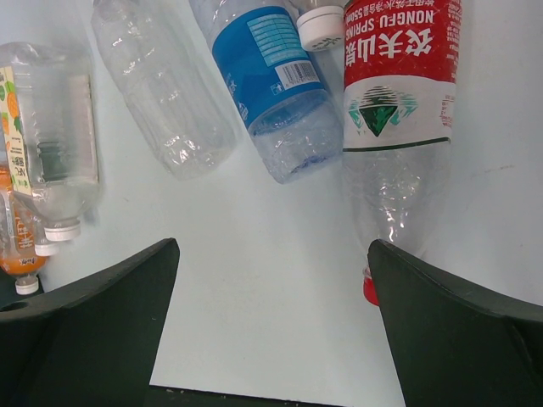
Depth reading at pixel <300, 125>?
about 21.9 centimetres
Estimate the distance between the camera and pixel <433, 393>.
about 8.9 centimetres
From where this photo was taken, how far away is pixel <142, 182>?
about 39.1 centimetres
In three-dimensional space, how far apart are pixel <300, 125> and pixel <142, 182>?
about 24.6 centimetres
